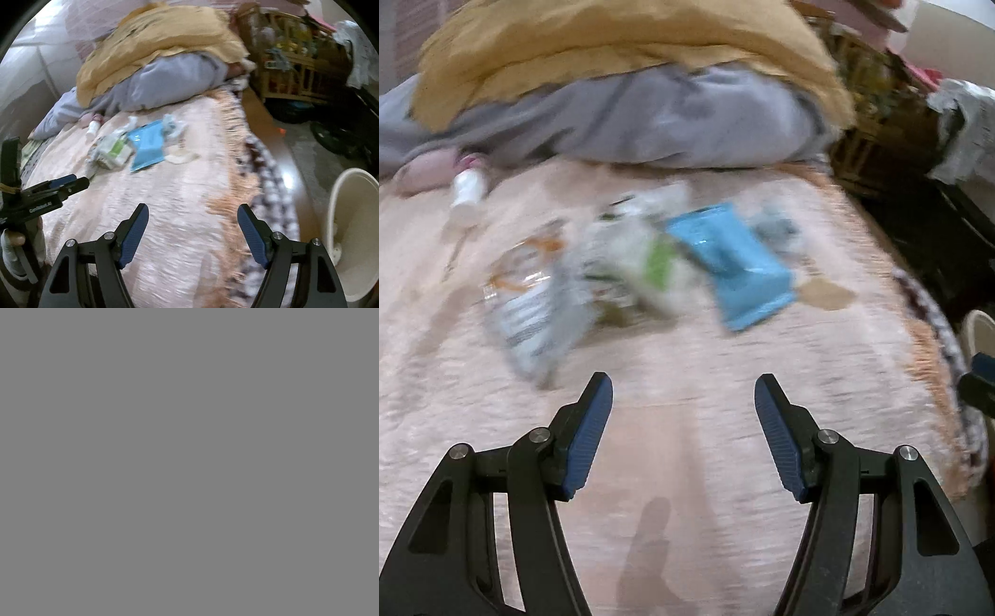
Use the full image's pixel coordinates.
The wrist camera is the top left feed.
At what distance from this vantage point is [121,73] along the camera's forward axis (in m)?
0.370

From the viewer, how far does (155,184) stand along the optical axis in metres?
0.240

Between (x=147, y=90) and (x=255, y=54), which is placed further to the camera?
(x=255, y=54)

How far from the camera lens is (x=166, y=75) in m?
0.300

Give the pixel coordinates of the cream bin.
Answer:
[350,227]

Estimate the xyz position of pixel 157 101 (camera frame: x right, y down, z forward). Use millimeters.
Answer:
(-86, -174, 349)

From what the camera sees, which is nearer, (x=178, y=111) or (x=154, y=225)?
(x=154, y=225)

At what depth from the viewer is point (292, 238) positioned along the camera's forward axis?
12.7cm

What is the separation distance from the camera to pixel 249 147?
22.6 cm

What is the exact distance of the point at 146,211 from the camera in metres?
0.110

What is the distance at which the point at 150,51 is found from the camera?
1.001 ft

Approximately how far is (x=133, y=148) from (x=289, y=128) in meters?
1.039

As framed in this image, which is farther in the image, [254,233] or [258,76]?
[258,76]

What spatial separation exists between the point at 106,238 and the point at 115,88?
18.94 inches

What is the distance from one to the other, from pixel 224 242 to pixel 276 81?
0.993m

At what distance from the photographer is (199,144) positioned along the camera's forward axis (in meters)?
0.268

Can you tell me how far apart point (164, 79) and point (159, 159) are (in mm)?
200

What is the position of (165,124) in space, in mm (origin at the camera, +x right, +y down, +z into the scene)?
(-53, -93, 299)
